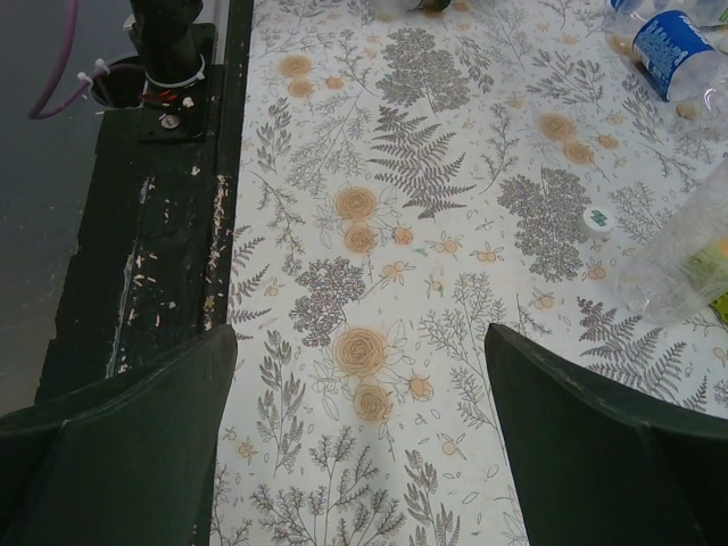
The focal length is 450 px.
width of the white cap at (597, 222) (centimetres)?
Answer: 2.9 centimetres.
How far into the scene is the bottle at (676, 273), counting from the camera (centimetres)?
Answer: 31.6 centimetres.
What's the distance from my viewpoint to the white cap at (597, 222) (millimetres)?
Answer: 402 millimetres.
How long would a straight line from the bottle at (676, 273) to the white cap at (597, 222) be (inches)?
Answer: 3.9 inches.
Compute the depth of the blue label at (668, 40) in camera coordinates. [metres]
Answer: 0.467 metres.
